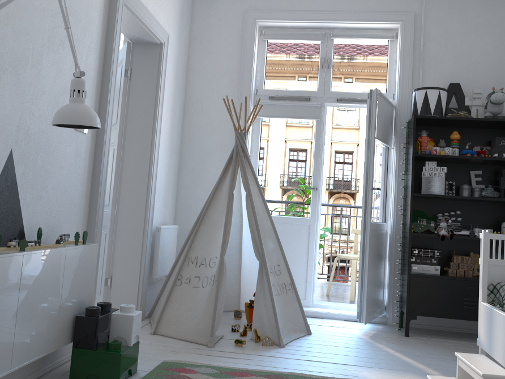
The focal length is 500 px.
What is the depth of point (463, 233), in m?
3.85
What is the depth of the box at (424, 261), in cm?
395.8
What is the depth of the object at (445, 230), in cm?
377.9
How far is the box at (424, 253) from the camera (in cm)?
396.2
